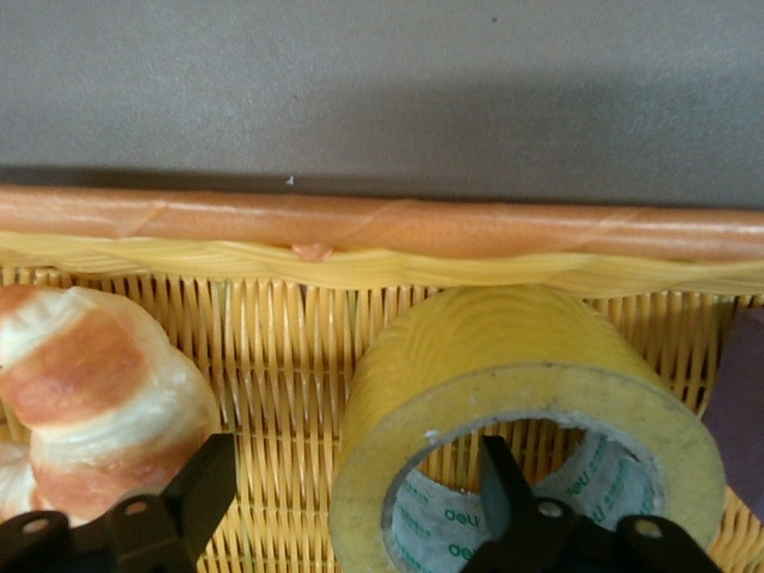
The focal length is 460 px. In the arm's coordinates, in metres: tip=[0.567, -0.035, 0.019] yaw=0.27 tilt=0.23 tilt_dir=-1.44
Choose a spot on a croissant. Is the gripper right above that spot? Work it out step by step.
Croissant: pixel (117, 408)
Spot straight below the gripper: (356, 466)
Gap right in the image ≈ -0.065 m
Gap up in the image ≈ 0.038 m
Image right, in the arm's axes = (cos(yaw), sin(yaw)) = (cos(0.27), sin(0.27)) = (0.964, 0.267)
Image up, in the arm's axes = (-sin(yaw), cos(yaw)) = (-0.267, 0.964)
Move = gap right * image right + gap up * image up = -0.065 * (0.964, 0.267) + 0.038 * (-0.267, 0.964) = (-0.073, 0.019) m
Target = tip + move = (0.567, -0.035) + (-0.073, 0.019) = (0.494, -0.016) m
Distance to move = sqrt((-0.073)^2 + 0.019^2) = 0.075 m
Lined up (within 0.02 m)? 0.075 >= 0.02, so no
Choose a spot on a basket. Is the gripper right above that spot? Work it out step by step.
Basket: pixel (277, 325)
Spot straight below the gripper: (356, 466)
Gap right in the image ≈ -0.029 m
Gap up in the image ≈ 0.046 m
Image right, in the arm's axes = (cos(yaw), sin(yaw)) = (cos(0.27), sin(0.27)) = (0.964, 0.267)
Image up, in the arm's axes = (-sin(yaw), cos(yaw)) = (-0.267, 0.964)
Move = gap right * image right + gap up * image up = -0.029 * (0.964, 0.267) + 0.046 * (-0.267, 0.964) = (-0.040, 0.037) m
Target = tip + move = (0.567, -0.035) + (-0.040, 0.037) = (0.527, 0.002) m
Distance to move = sqrt((-0.040)^2 + 0.037^2) = 0.054 m
Lined up (within 0.02 m)? 0.054 >= 0.02, so no
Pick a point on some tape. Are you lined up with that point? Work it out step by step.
Tape: pixel (473, 358)
Spot straight below the gripper: (356, 466)
Gap right in the image ≈ 0.034 m
Gap up in the image ≈ 0.057 m
Image right, in the arm's axes = (cos(yaw), sin(yaw)) = (cos(0.27), sin(0.27)) = (0.964, 0.267)
Image up, in the arm's axes = (-sin(yaw), cos(yaw)) = (-0.267, 0.964)
Move = gap right * image right + gap up * image up = 0.034 * (0.964, 0.267) + 0.057 * (-0.267, 0.964) = (0.018, 0.064) m
Target = tip + move = (0.567, -0.035) + (0.018, 0.064) = (0.585, 0.029) m
Distance to move = sqrt(0.018^2 + 0.064^2) = 0.066 m
Lined up (within 0.02 m)? 0.066 >= 0.02, so no
